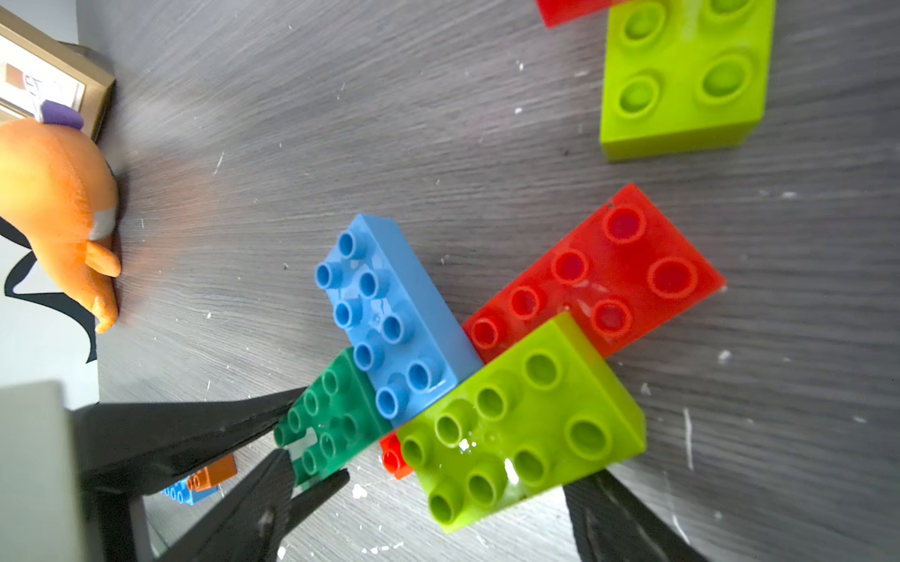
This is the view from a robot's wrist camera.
distance from fingertips to the lime brick seen at (689, 51):
12.0 cm
